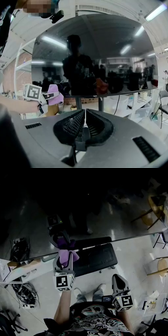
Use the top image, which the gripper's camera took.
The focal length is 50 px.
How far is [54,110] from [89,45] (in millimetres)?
872

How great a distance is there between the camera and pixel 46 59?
306mm

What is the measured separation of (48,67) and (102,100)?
500mm

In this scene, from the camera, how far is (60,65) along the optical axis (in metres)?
0.29

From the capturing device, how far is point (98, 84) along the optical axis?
0.26 metres

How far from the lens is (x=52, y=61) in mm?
300

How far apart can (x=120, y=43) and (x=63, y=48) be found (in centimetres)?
35.8

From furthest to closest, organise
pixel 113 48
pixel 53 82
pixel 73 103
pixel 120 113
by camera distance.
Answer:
pixel 73 103 > pixel 120 113 > pixel 53 82 > pixel 113 48

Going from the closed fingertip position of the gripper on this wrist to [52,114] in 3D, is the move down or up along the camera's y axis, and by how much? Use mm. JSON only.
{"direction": "down", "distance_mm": 390}

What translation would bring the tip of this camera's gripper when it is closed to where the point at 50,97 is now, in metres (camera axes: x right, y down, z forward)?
(-0.177, 0.020, 0.127)

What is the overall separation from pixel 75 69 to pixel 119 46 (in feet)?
0.98

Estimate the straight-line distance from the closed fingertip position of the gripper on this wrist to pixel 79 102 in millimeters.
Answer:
335

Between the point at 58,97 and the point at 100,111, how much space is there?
0.37 m

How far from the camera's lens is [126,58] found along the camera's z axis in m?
0.21

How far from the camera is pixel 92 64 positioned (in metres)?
0.26

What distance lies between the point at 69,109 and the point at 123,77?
947 mm

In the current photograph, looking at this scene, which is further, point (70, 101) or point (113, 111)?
point (70, 101)

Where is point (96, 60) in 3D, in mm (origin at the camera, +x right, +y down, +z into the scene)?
(70, -132, 247)

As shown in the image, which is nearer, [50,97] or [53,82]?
[50,97]

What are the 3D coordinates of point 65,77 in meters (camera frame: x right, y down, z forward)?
(-0.116, -0.040, 0.296)

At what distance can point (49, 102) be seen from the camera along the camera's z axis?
0.25 meters

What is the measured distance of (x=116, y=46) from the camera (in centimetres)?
21.2

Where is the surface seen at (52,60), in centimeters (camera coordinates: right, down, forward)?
(-22.3, -16.6, 29.8)

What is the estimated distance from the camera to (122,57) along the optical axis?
214mm

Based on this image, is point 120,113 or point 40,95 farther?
point 120,113

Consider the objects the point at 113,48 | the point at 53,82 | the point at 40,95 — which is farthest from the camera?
the point at 53,82

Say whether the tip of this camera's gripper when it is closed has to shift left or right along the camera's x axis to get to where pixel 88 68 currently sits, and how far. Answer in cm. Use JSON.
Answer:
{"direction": "right", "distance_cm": 2.8}
